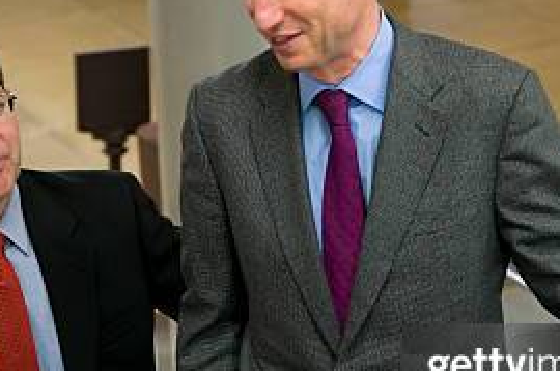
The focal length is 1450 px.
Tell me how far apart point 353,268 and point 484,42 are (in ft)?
27.2

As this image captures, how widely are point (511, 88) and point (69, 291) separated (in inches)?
32.2

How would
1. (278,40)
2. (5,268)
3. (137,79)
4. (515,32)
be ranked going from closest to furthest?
(278,40) < (5,268) < (137,79) < (515,32)

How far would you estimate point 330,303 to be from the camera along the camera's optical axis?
2.07 m

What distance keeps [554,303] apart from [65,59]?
27.5ft

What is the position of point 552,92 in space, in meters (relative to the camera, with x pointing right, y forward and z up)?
(1.70, 9.10, 0.58)

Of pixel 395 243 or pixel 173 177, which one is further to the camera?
pixel 173 177

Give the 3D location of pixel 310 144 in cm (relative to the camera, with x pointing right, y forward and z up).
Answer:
(4, 214, 6)

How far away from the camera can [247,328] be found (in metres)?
2.25

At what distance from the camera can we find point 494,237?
2.10 m

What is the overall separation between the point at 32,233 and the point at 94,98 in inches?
154

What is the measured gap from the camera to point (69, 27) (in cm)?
1108

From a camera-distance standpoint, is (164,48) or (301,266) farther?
(164,48)

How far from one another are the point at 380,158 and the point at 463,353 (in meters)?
0.31

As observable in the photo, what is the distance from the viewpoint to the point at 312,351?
210cm

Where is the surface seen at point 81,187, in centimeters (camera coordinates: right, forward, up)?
(-34, 249, 0)

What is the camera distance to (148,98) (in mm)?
6360

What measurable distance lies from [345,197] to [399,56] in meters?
0.21

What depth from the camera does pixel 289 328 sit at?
6.94 feet

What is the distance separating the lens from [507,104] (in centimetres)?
204

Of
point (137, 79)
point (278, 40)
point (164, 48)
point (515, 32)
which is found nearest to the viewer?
point (278, 40)

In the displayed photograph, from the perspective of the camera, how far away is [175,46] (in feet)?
16.1

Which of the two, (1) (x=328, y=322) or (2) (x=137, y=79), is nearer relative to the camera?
(1) (x=328, y=322)
